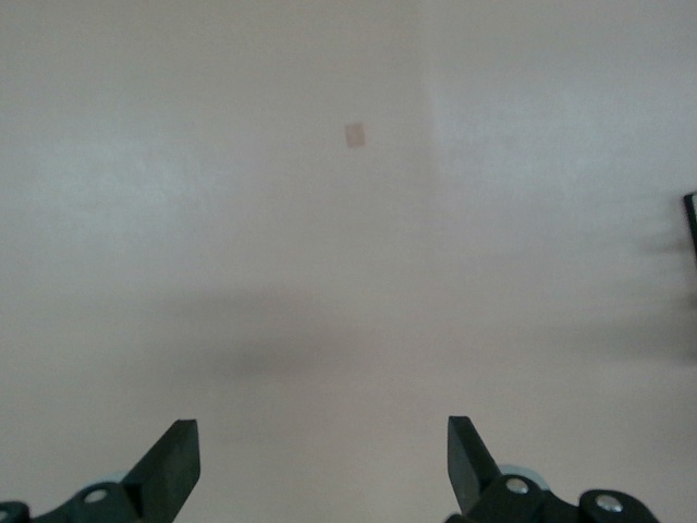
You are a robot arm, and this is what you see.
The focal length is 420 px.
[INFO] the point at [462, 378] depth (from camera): 57.0 cm
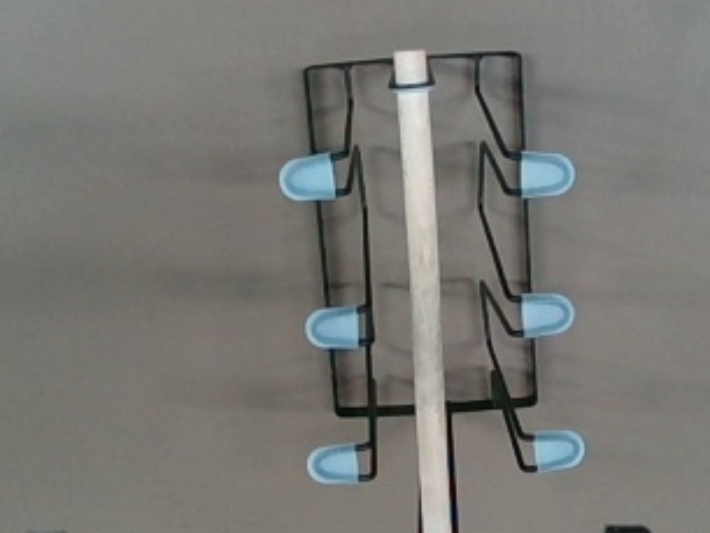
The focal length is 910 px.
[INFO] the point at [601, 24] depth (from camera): 52.0 cm
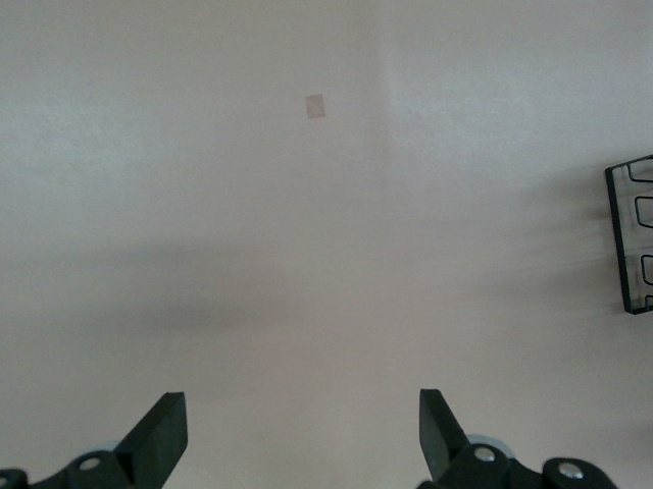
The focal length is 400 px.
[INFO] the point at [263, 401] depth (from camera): 60.7 cm
